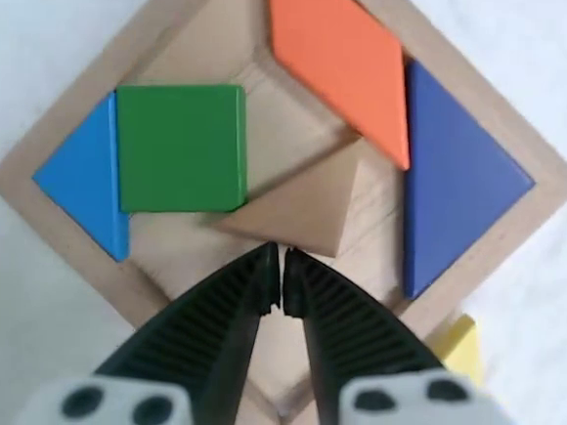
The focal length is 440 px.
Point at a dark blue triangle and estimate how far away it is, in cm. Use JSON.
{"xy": [457, 176], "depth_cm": 13.2}
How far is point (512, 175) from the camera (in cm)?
13.2
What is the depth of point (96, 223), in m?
0.14
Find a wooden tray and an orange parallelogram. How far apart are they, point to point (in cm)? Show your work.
Wooden tray: at (76, 113), depth ≈ 13.3 cm
Orange parallelogram: at (339, 54), depth ≈ 13.0 cm
Gap in the image plane ≈ 8.0 cm
Depth gap = 13.3 − 13.0 = 0.3 cm
Total distance = √(gap in the image plane² + depth gap²) = √(8.0² + 0.3²) = 8.0 cm
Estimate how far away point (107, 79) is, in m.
0.13
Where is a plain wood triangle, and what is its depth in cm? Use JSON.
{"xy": [300, 205], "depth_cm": 13.3}
